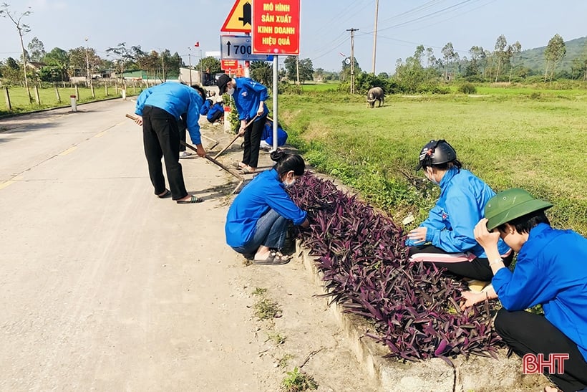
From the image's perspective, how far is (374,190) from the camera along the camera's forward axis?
5.50m

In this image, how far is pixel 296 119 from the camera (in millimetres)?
17281

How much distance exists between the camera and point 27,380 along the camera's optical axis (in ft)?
7.99

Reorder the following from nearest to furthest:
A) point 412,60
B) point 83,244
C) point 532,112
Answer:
point 83,244
point 532,112
point 412,60

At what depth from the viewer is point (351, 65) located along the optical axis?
4038 centimetres

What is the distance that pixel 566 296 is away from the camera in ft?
6.64

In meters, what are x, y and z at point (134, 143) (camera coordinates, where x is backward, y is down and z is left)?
(-10.53, -1.26, 3.84)

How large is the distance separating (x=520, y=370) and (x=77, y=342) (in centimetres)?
264

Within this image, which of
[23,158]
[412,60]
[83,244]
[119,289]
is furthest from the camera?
[412,60]

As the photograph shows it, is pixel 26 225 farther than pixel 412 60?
No

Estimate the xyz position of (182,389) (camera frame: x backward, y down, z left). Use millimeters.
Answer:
(-2408, 1065, 613)

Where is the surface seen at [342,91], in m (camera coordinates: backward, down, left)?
(-39.84, -9.53, -4.47)

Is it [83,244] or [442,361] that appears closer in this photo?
[442,361]

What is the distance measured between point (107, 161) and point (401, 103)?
24831 mm

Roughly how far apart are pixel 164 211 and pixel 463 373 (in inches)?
160

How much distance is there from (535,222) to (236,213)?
8.01 ft

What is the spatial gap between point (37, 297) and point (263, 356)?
6.07 ft

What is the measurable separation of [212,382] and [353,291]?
1.02 metres

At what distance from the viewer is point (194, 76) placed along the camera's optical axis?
5431 centimetres

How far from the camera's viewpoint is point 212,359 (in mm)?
2672

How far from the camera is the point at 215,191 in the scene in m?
6.40

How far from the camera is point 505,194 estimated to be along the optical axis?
2.28 metres
